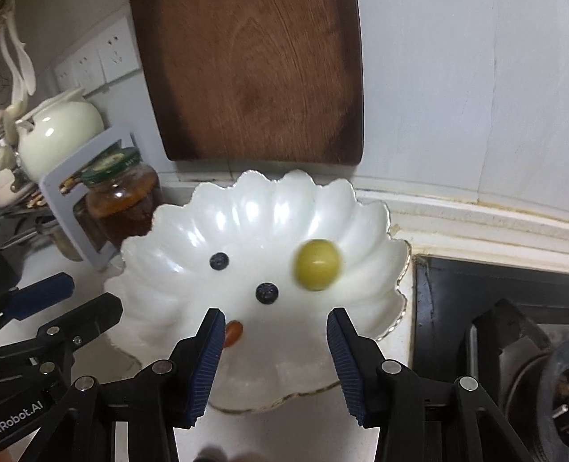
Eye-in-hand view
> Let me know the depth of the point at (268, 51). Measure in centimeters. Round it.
about 23 centimeters
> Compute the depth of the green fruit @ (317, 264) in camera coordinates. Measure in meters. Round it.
about 0.24 meters
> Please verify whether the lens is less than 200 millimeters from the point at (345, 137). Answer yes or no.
no
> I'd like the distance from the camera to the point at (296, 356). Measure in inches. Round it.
about 8 inches
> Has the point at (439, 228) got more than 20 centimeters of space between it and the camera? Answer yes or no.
yes
